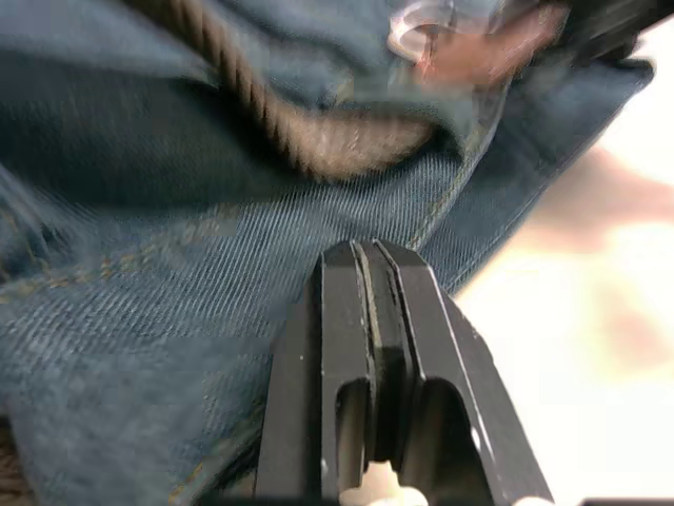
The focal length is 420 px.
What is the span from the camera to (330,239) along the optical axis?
103 millimetres

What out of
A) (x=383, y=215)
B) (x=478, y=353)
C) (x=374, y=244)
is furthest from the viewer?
(x=383, y=215)

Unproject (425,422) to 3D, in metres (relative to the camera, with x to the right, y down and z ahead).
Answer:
(0.013, 0.025, 0.060)

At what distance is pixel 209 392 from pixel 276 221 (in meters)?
0.043

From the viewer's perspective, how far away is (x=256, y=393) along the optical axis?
0.077 m

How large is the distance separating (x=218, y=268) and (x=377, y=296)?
0.040 metres

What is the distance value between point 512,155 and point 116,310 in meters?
0.140

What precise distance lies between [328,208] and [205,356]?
48 mm

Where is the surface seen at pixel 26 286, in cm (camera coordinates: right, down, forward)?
(-5.4, 0.6, 7.2)

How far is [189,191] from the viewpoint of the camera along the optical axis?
0.095 meters

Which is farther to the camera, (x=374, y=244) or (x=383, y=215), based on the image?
(x=383, y=215)

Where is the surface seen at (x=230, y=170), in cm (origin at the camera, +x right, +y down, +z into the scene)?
(-2.6, -2.0, 10.1)

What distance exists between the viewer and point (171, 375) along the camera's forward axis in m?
0.075

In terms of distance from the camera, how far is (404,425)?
2.45 inches

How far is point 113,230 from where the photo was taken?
0.086m

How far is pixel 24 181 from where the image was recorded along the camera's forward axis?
0.251 ft

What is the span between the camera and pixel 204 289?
3.48 inches

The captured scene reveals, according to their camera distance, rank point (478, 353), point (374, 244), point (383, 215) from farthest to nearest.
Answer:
point (383, 215), point (374, 244), point (478, 353)

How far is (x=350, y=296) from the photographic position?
0.068m

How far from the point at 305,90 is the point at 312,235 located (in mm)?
50

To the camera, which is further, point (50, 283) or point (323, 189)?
point (323, 189)

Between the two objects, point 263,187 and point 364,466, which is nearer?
point 364,466

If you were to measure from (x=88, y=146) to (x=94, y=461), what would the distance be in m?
0.057
